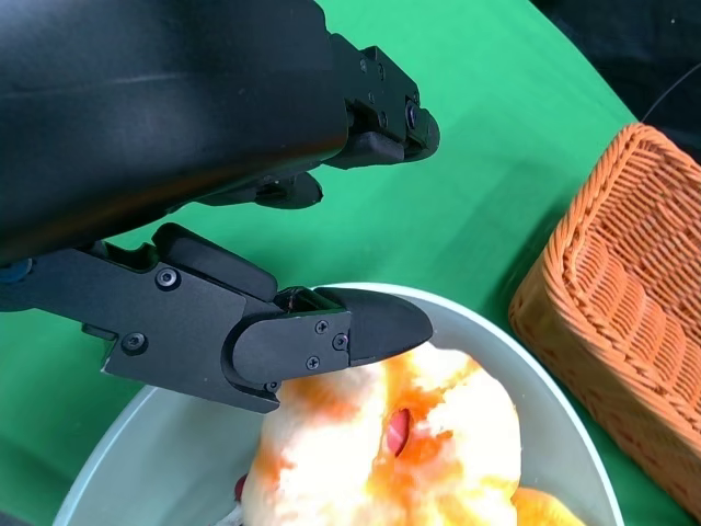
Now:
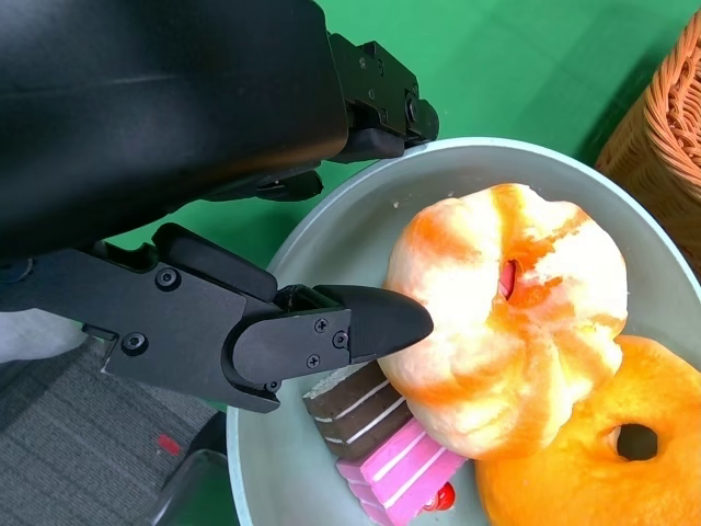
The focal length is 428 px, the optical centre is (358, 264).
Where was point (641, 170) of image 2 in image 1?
[547, 319]
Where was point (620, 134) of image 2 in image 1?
[529, 280]
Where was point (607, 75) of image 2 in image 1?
[520, 221]
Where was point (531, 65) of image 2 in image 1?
[451, 207]
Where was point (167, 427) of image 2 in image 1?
out of view
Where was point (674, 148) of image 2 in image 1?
[569, 306]
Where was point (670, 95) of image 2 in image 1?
[565, 257]
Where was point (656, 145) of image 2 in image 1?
[553, 301]
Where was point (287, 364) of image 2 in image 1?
on the gripper
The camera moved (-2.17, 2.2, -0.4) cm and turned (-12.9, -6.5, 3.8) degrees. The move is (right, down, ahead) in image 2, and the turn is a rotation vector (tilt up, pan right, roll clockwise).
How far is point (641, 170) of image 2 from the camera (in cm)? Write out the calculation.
In image 1: (547, 319)
Lens distortion: small
Corrected for the turn = (547, 319) rotated by (12.9, 6.5, -3.8) degrees = (609, 207)
Disparity in y = 207 − 170 = 37 px
Pixels from centre = 207 − 264 = -57 px
Depth = (focal length × move down − pixels from centre × move ahead) / disparity = (428 × 2.2 − (-57) × (-0.4)) / 37 = (941.6 − 22.8) / 37 = 918.8 / 37 = 24.8 cm
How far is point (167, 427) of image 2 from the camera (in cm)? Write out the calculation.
In image 1: out of view, so can't triangulate
Estimated depth ≈ 87.6 cm
